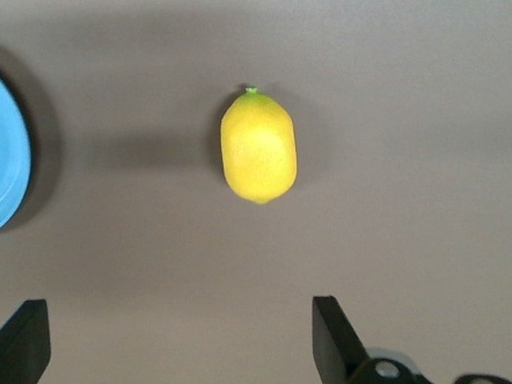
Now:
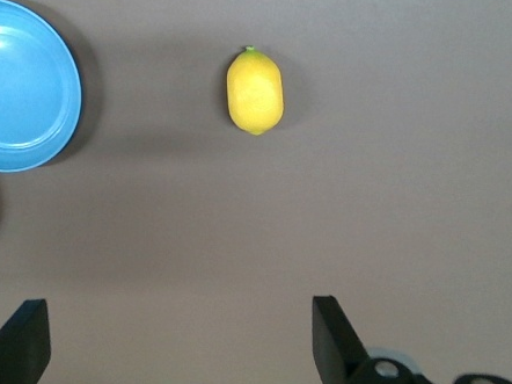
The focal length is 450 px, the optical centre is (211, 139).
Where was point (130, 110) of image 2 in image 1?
[97, 166]
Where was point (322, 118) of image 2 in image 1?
[347, 175]
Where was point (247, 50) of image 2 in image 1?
[247, 92]
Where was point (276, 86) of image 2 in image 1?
[287, 143]
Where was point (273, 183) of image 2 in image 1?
[284, 255]
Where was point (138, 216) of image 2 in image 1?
[113, 294]
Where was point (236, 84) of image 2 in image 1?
[233, 141]
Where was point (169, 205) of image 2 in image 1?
[152, 281]
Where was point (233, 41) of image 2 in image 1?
[229, 77]
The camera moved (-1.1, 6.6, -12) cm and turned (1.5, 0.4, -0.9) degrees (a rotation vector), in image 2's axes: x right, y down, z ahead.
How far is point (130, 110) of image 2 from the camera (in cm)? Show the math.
In image 1: (97, 166)
Lens distortion: small
Corrected for the turn = (97, 166) rotated by (-1.5, -0.4, 0.9) degrees = (93, 176)
Disparity in y = 176 − 110 = 66 px
Pixels from centre = 176 − 139 = 37 px
Depth = (focal length × move down − pixels from centre × move ahead) ÷ disparity = (450 × 6.6 − 37 × (-12)) ÷ 66 = (2970 − (-444)) ÷ 66 = 3414 ÷ 66 = 51.7 cm
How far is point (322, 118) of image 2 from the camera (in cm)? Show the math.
In image 1: (347, 175)
Lens distortion: small
Corrected for the turn = (347, 175) rotated by (-1.5, -0.4, 0.9) degrees = (343, 189)
Disparity in y = 189 − 118 = 71 px
Pixels from centre = 189 − 139 = 50 px
Depth = (focal length × move down − pixels from centre × move ahead) ÷ disparity = (450 × 6.6 − 50 × (-12)) ÷ 71 = (2970 − (-600)) ÷ 71 = 3570 ÷ 71 = 50.3 cm
